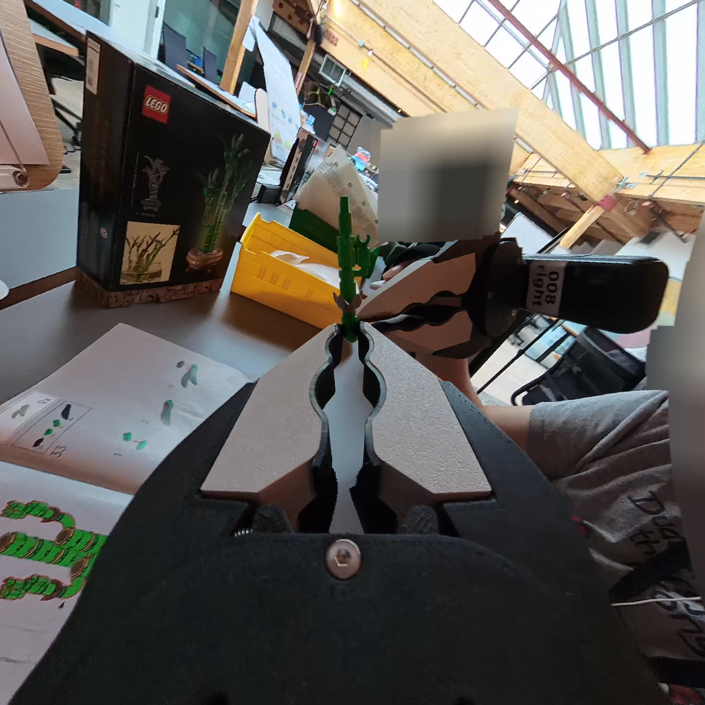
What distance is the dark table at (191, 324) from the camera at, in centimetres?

About 43.4cm

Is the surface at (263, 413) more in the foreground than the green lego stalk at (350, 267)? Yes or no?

Yes

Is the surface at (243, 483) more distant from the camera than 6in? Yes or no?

No

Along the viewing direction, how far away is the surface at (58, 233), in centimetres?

About 43.1cm

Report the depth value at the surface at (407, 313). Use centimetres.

About 21.2cm

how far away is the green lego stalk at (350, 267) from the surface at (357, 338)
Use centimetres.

About 3.2cm

